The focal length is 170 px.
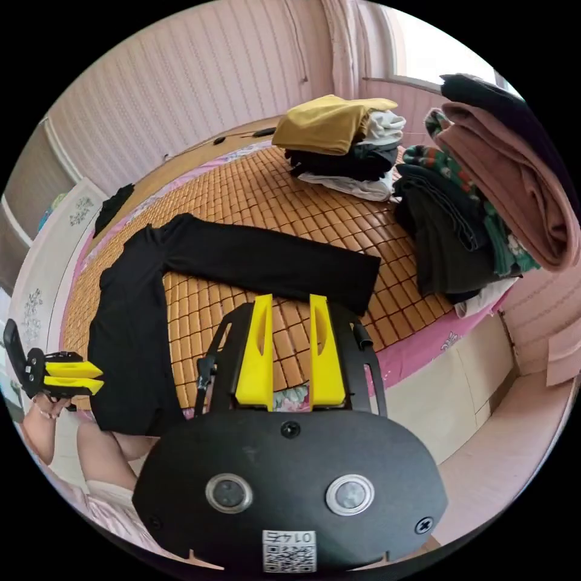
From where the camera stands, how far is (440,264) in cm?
23.3

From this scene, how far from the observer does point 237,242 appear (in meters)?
0.387

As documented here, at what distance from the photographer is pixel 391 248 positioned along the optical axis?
320 mm

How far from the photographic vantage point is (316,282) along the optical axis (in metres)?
0.316

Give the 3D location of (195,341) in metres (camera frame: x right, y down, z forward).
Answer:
(-0.207, 0.099, 0.319)

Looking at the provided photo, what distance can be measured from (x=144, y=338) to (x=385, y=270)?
23.35 inches

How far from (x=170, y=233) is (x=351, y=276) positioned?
563mm

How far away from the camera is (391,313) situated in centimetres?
27.2

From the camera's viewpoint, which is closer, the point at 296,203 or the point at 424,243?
the point at 424,243

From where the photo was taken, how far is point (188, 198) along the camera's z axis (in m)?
0.561

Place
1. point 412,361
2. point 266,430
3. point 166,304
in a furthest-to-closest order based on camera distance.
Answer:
1. point 166,304
2. point 412,361
3. point 266,430

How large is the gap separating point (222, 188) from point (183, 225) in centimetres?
21.3

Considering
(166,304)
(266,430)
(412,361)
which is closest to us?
(266,430)

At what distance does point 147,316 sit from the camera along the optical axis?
0.358m

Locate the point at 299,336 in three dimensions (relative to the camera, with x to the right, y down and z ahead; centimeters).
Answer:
(1.3, 7.2, 28.7)

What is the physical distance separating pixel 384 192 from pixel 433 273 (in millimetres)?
247

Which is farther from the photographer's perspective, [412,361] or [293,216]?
[293,216]

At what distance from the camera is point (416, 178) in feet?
0.818

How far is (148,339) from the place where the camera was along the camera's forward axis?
0.330 metres

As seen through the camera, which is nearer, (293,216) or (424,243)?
(424,243)

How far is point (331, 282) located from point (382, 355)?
0.523 ft

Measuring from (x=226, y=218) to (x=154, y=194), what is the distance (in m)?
0.803

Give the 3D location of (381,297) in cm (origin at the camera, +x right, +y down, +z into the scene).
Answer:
(16.5, 0.4, 28.6)
